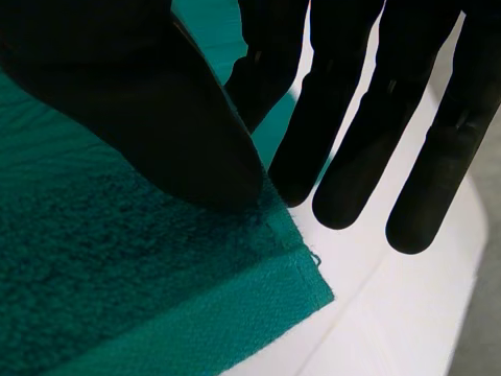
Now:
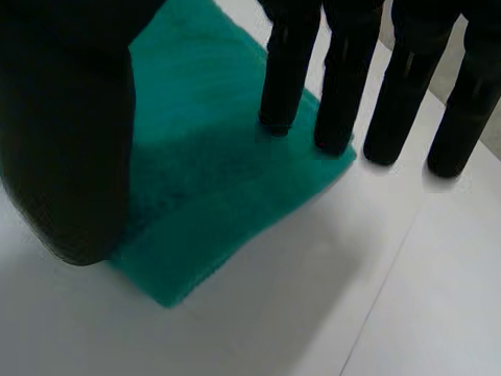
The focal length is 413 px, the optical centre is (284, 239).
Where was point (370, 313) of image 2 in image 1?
[322, 339]
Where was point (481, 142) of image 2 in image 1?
[469, 177]
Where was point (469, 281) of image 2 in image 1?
[405, 319]
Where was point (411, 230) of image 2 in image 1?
[375, 270]
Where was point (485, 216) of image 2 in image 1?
[441, 260]
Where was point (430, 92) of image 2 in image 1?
hidden
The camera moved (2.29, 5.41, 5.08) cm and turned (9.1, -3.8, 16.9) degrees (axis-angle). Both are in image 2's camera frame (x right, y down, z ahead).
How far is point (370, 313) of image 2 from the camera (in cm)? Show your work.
Same point in image 1: (322, 339)
Lens distortion: small
With the camera's turn undone = (322, 339) rotated by (-9.1, 3.8, -16.9) degrees = (391, 392)
Parallax in y = 392 - 313 = 79 px
Pixels from centre = 392 - 239 = 153 px
Depth = (focal length × move down - pixels from centre × move ahead) / parallax = (413 × 5.41 - 153 × 5.08) / 79 = (2234.33 - 777.24) / 79 = 1457.09 / 79 = 18.4 cm
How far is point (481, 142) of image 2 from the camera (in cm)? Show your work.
Same point in image 1: (469, 177)
Lens distortion: small
With the camera's turn undone = (469, 177) rotated by (-9.1, 3.8, -16.9) degrees = (481, 186)
Parallax in y = 186 - 142 = 44 px
Pixels from centre = 186 - 239 = -53 px
Depth = (focal length × move down - pixels from centre × move ahead) / parallax = (413 × 5.41 - (-53) × 5.08) / 44 = (2234.33 - (-269.24)) / 44 = 2503.57 / 44 = 56.9 cm
